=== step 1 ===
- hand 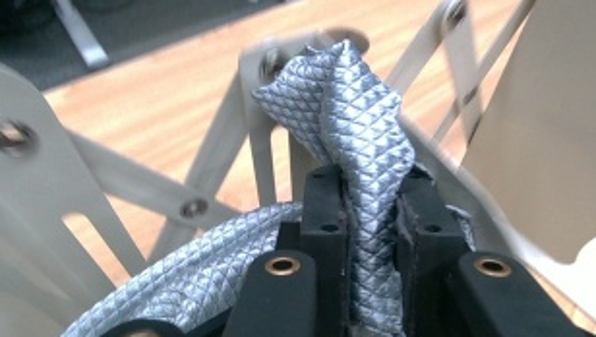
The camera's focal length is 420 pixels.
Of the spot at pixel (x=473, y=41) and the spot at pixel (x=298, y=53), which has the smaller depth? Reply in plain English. Depth-wise, of the spot at pixel (x=473, y=41) and the spot at pixel (x=298, y=53), the nearer is the spot at pixel (x=298, y=53).
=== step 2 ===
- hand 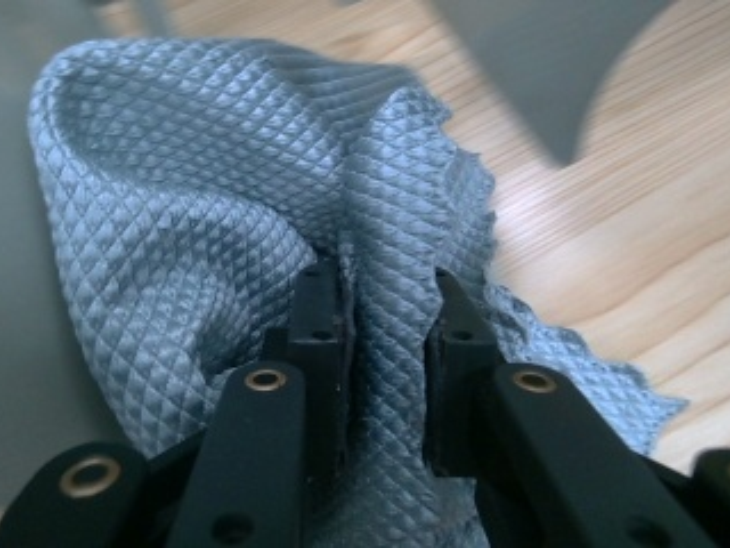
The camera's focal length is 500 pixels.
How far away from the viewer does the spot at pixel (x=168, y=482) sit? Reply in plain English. Judging by eye, the spot at pixel (x=168, y=482) is 6.1 cm from the camera.
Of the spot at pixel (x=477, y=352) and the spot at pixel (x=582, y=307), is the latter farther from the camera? Yes.
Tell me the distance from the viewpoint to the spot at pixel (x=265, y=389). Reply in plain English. The spot at pixel (x=265, y=389) appears at a camera distance of 6.7 cm.
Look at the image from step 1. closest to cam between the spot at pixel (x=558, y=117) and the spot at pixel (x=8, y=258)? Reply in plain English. Weighing the spot at pixel (x=558, y=117) against the spot at pixel (x=8, y=258) for camera distance, the nearer is the spot at pixel (x=8, y=258).
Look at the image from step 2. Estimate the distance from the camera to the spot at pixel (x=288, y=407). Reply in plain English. The depth at the spot at pixel (x=288, y=407) is 6.3 cm.
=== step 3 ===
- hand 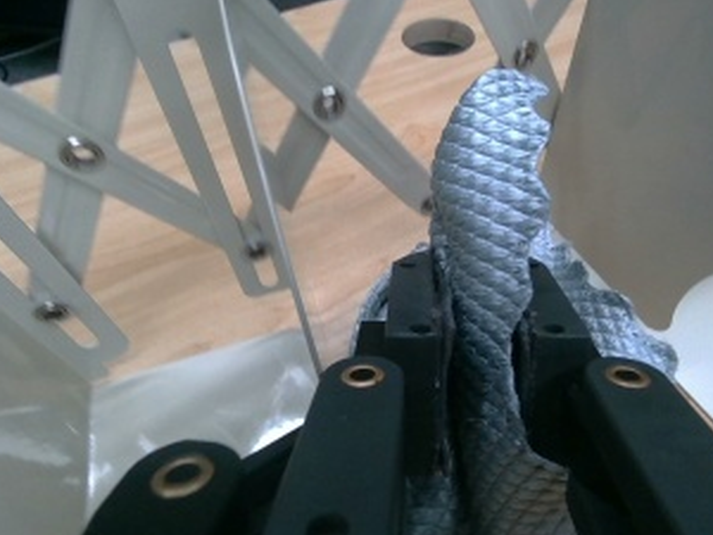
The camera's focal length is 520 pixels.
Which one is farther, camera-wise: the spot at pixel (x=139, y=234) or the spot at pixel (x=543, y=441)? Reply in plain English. Of the spot at pixel (x=139, y=234) and the spot at pixel (x=543, y=441), the one farther from the camera is the spot at pixel (x=139, y=234).
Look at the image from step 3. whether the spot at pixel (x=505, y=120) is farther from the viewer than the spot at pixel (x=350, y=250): No.
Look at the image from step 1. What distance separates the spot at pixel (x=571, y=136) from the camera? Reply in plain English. Judging by eye, the spot at pixel (x=571, y=136) is 17.3 cm from the camera.
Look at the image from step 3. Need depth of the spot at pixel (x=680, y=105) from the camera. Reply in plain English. The distance from the camera to the spot at pixel (x=680, y=105) is 13.2 cm.
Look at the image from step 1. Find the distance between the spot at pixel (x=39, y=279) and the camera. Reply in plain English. The estimated depth of the spot at pixel (x=39, y=279) from the camera is 13.3 cm.
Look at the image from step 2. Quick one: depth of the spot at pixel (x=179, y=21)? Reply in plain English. Measured from the camera, the spot at pixel (x=179, y=21) is 16.9 cm away.
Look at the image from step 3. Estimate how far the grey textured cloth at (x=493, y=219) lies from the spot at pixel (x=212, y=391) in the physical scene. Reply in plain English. Measured in 3D, the distance from the spot at pixel (x=212, y=391) to the grey textured cloth at (x=493, y=219) is 15.2 cm.
